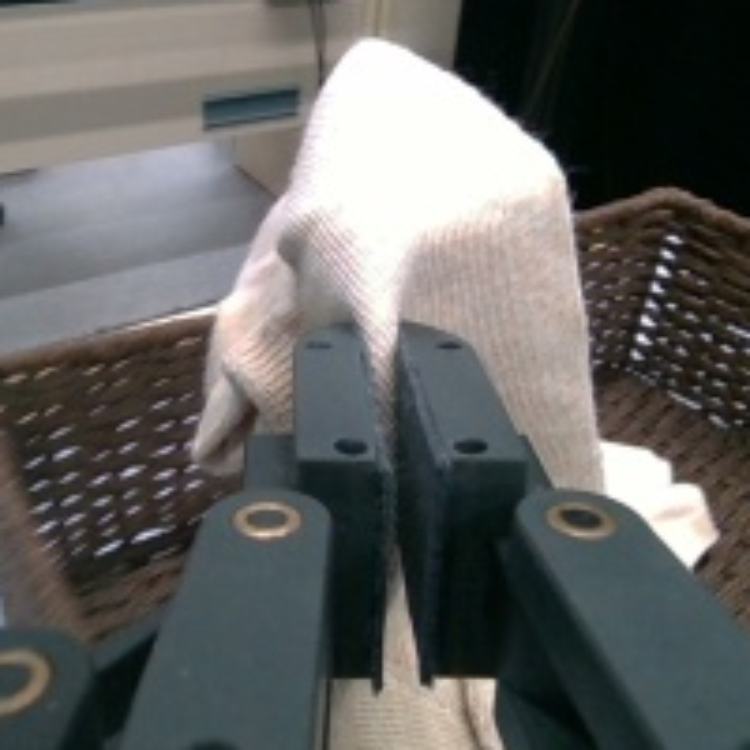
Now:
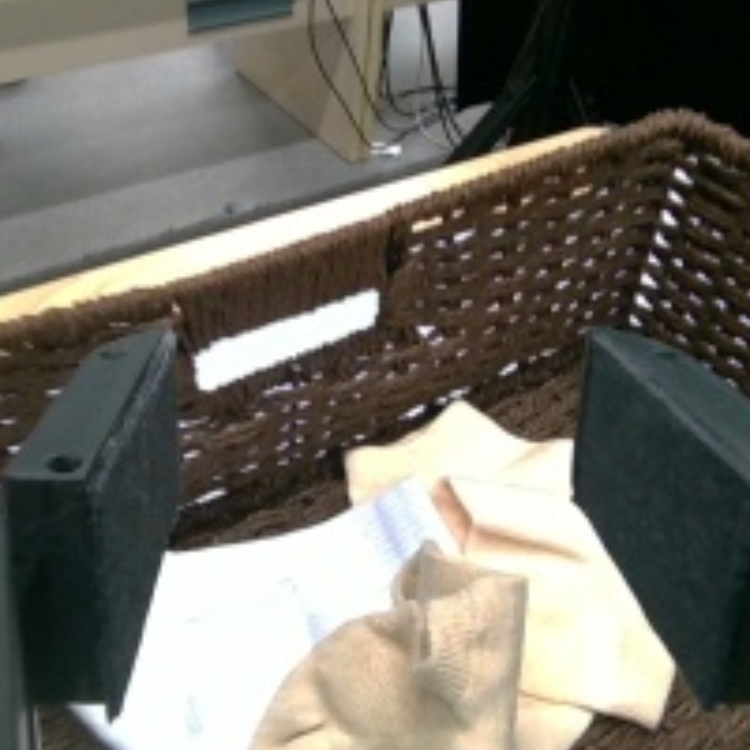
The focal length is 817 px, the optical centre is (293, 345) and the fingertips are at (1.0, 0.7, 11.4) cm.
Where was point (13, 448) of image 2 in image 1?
[186, 419]
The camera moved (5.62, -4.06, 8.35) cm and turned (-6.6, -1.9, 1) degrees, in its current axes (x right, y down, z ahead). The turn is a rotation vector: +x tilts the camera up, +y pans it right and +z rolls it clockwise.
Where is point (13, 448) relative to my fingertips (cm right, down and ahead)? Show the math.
Match in image 1: (186, 419)
Lens distortion: small
With the camera's turn undone = (186, 419) rotated by (6.6, 1.9, -1) degrees = (214, 326)
Disparity in x = 214 - 13 = 201 px
Pixels from centre = 214 - 293 = -79 px
Depth = (focal length * move right - pixels from centre * move ahead) / disparity = (817 * 5.62 - (-79) * 8.35) / 201 = (4591.54 - (-659.65)) / 201 = 5251.19 / 201 = 26.1 cm
Right of the camera = (x - centre x) * depth / focal length = (13 - 293) * 26.1 / 817 = -8.9 cm
Down from the camera = (y - centre y) * depth / focal length = (448 - 345) * 26.1 / 817 = 3.3 cm
Offset = (right, down, depth) - fingertips = (-8.9, 3.3, 26.1) - (1.0, 0.7, 11.4) = (-9.9, 2.6, 14.7) cm
Between the fingers? no
